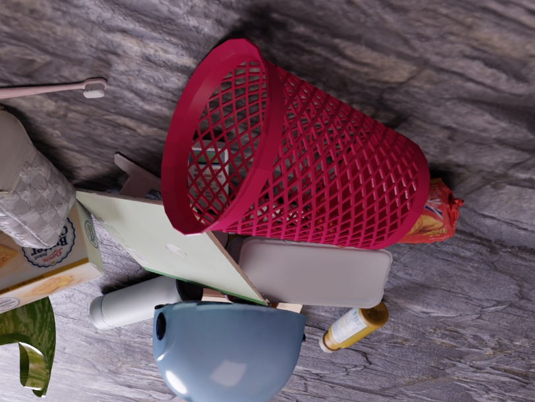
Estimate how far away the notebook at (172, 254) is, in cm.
77.3
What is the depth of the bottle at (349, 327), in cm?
110.3
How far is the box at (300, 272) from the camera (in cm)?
84.0
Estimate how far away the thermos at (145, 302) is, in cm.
106.1
